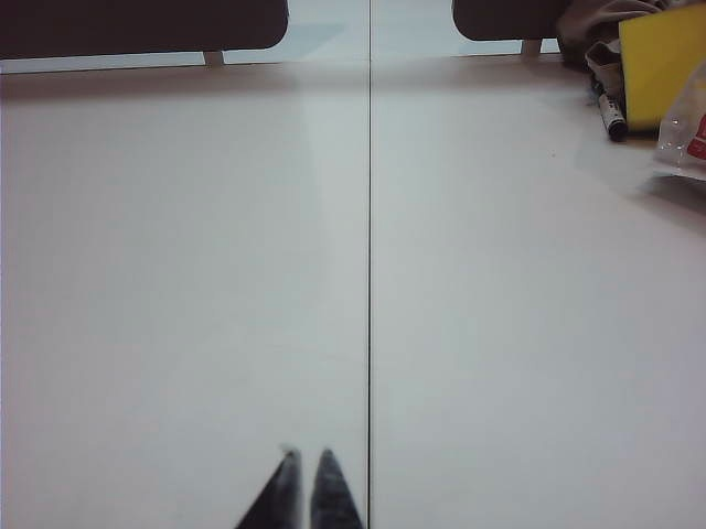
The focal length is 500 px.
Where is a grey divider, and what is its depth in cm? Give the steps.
Position in the image: (481, 19)
Endpoints: (455, 20), (556, 20)
Span in pixels = 556 - 455 = 101 px
Real span: about 12.0 cm
Depth = focal length * real span / span in pixels = 500 * 12.0 / 101 = 59.4 cm
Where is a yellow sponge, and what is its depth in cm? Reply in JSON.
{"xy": [663, 44], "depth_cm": 43.2}
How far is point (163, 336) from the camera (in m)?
0.277
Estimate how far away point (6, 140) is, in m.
0.495
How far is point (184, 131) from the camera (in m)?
0.494
